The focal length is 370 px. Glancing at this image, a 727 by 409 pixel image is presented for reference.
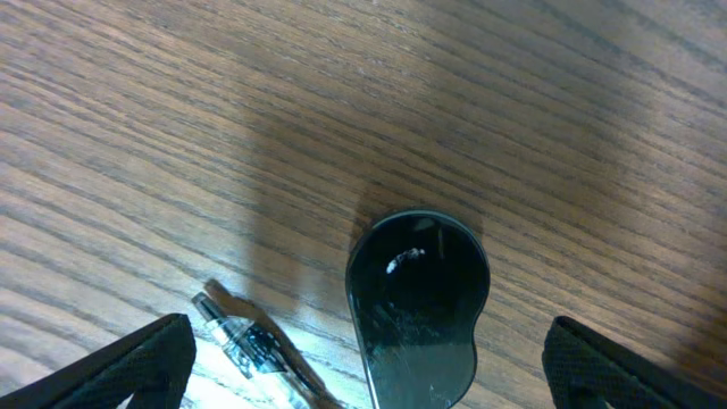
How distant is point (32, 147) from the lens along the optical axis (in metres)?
0.129

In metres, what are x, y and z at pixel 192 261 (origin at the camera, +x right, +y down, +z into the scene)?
(-0.062, 0.021, 0.132)

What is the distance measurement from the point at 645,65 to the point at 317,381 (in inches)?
6.51

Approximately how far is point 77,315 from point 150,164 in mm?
61

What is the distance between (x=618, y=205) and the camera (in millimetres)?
134

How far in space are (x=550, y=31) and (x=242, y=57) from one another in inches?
4.32

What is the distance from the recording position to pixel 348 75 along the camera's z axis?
13.0 cm

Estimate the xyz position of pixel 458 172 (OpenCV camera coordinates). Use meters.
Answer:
(0.033, -0.012, 0.132)

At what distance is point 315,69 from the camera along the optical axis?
0.426 feet

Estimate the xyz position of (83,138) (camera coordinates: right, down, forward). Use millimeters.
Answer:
(-100, -24, 129)

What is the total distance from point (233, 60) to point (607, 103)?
135 mm

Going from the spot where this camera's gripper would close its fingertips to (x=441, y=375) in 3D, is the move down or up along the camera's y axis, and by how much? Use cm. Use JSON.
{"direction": "down", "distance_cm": 2.3}

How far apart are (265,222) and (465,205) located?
72 mm

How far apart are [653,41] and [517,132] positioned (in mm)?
59

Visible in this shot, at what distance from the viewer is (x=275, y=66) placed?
0.425 feet

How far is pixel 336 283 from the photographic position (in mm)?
133

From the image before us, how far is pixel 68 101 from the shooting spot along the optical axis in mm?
129

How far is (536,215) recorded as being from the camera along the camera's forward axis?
13.3cm

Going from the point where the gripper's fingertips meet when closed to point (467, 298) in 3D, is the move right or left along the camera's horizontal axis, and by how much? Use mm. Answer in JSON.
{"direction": "right", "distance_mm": 34}

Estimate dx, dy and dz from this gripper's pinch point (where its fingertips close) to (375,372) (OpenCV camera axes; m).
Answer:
(0.004, 0.021, 0.025)

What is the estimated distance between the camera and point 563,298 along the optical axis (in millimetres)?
135

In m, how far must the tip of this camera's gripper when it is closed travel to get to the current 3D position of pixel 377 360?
0.030
